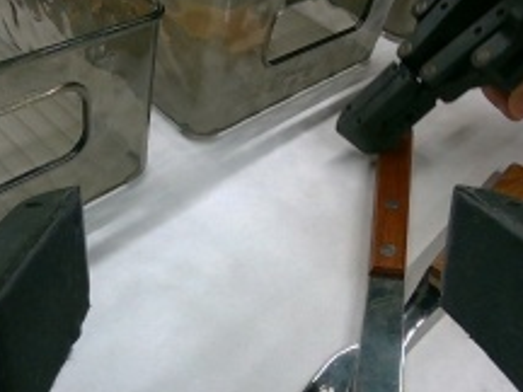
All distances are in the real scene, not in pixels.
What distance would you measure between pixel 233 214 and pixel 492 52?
0.390 feet

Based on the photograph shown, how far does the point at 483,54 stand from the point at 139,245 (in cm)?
15.2

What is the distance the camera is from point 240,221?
0.713 ft

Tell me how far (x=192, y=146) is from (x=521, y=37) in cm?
14.1

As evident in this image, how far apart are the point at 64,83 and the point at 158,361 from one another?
9.3cm

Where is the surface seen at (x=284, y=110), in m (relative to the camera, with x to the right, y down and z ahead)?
(0.012, -0.045, 0.278)

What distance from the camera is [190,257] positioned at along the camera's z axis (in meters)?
0.200

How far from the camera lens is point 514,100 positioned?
9.14 inches

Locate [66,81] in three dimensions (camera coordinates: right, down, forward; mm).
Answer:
(-60, -35, 156)

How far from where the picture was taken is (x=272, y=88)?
0.261m

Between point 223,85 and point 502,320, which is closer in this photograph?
point 502,320

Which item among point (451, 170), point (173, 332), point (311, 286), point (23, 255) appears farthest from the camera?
point (451, 170)

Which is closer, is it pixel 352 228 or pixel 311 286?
pixel 311 286

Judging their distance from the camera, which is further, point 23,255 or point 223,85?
point 223,85

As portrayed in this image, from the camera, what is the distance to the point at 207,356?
174mm

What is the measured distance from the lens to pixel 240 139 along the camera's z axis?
254mm

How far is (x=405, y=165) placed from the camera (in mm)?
247

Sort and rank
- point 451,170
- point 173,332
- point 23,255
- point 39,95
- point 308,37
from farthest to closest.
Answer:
point 308,37 > point 451,170 > point 173,332 > point 39,95 > point 23,255

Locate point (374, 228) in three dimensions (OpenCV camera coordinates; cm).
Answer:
(4.5, 1.3, 21.8)

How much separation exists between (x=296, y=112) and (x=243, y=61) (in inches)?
2.28

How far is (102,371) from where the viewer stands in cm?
16.3

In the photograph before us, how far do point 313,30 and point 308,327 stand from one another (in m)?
0.216

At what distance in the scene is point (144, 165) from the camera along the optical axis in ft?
0.722
